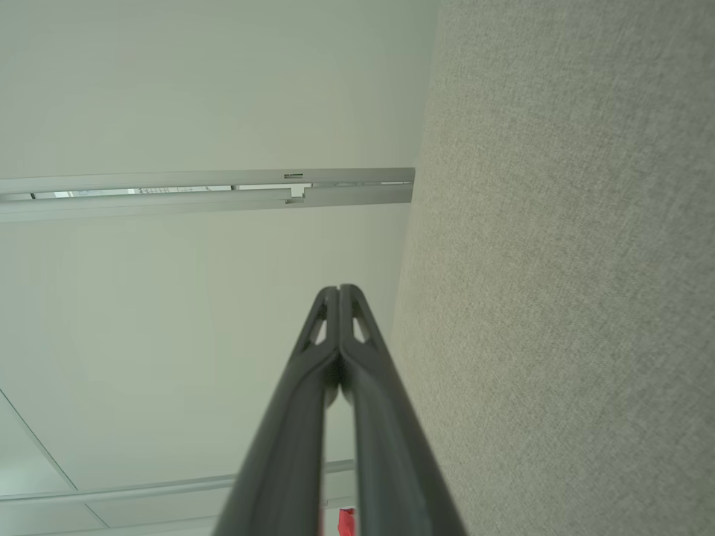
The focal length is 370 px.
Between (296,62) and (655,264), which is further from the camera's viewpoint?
(296,62)

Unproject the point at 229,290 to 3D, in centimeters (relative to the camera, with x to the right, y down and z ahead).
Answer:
(-26.7, 4.8, 73.4)

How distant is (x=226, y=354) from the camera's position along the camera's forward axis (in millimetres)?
814

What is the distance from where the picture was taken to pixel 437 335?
343 millimetres

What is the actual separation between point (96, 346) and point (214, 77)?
0.616 meters

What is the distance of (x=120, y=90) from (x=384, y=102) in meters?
0.422

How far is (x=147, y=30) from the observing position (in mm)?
495

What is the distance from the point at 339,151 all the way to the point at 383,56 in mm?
163

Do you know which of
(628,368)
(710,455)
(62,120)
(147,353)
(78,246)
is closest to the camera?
(710,455)

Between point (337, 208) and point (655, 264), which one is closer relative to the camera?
point (655, 264)

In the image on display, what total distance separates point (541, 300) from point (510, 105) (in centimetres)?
11.7

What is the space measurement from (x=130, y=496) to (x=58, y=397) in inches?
17.24

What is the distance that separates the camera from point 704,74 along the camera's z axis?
4.98 inches

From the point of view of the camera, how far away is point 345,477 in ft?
3.829

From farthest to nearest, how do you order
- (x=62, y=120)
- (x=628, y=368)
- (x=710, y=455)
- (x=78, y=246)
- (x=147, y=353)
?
1. (x=147, y=353)
2. (x=78, y=246)
3. (x=62, y=120)
4. (x=628, y=368)
5. (x=710, y=455)

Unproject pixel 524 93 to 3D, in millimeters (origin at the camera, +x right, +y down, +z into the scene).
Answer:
(95, -100, 214)

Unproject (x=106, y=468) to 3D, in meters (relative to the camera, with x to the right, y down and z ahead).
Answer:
(-0.706, 0.567, 0.945)

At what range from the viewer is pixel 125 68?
0.512 m

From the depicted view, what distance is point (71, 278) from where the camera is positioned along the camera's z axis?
653 millimetres

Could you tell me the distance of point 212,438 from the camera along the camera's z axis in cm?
95.3

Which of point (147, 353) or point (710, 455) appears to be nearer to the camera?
point (710, 455)

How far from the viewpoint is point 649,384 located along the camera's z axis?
0.154 metres

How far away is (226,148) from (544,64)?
52.7 centimetres
